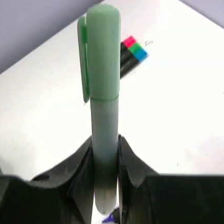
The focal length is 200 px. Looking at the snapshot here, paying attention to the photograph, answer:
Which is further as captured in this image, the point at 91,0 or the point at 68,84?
the point at 91,0

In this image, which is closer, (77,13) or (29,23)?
(29,23)

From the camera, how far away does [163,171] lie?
439 millimetres

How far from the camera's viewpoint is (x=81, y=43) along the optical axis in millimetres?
91

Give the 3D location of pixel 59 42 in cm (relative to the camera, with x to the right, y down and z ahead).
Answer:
(-17.0, -22.4, 65.6)

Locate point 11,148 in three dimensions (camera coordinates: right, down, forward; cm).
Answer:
(-26.8, 9.8, 54.0)

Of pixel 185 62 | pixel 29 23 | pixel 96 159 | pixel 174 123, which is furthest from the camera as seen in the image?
pixel 29 23

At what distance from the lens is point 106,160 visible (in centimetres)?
11.5

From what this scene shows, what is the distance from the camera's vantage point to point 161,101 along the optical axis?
50.5 cm

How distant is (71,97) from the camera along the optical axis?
563 millimetres

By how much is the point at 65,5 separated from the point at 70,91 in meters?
0.307

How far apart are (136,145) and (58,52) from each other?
38.2 centimetres

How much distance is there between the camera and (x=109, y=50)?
0.286 feet

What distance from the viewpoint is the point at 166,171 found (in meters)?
0.437

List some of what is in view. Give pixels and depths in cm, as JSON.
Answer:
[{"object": "pale green pen", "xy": [104, 121], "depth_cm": 10.2}]

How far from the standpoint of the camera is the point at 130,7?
65.2cm

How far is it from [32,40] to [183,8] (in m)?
0.493

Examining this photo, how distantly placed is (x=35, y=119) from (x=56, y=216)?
0.542m
